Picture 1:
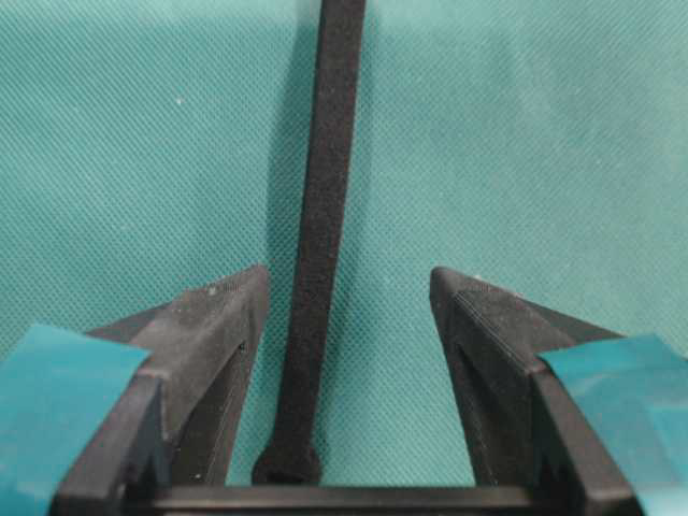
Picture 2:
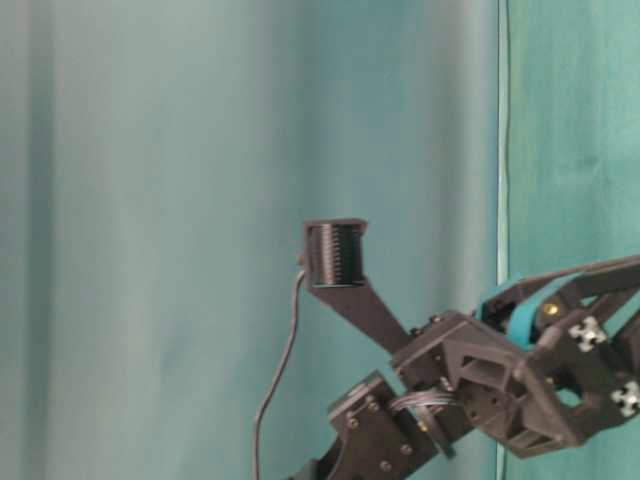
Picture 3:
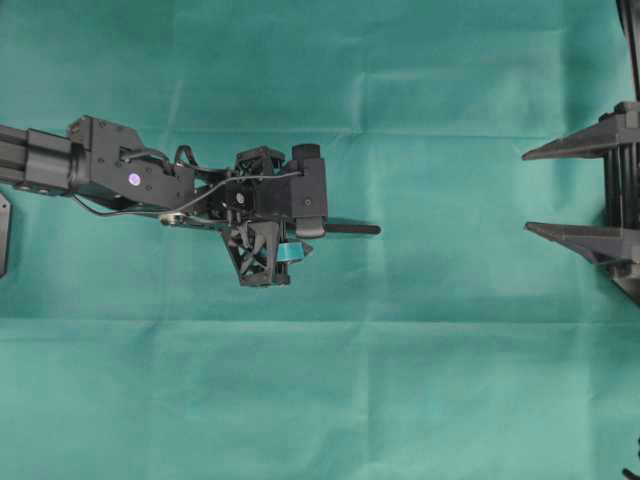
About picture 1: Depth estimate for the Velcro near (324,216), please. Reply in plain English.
Roughly 0.170 meters.
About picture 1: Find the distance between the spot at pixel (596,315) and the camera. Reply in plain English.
Roughly 0.181 meters.
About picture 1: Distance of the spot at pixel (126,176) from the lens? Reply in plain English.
Roughly 0.178 meters.
